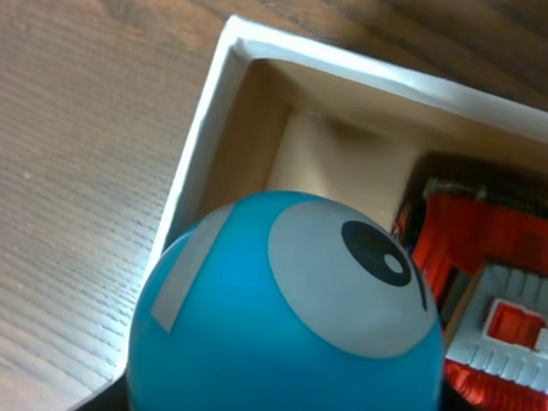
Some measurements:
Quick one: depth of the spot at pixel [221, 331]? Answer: The depth is 63 millimetres.
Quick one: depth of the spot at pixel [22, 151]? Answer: The depth is 188 millimetres.
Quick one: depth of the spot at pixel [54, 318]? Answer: The depth is 197 millimetres.
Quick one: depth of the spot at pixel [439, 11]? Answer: The depth is 155 millimetres.
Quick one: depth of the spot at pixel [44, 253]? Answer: The depth is 193 millimetres.
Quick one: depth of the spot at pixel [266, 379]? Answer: The depth is 60 millimetres.
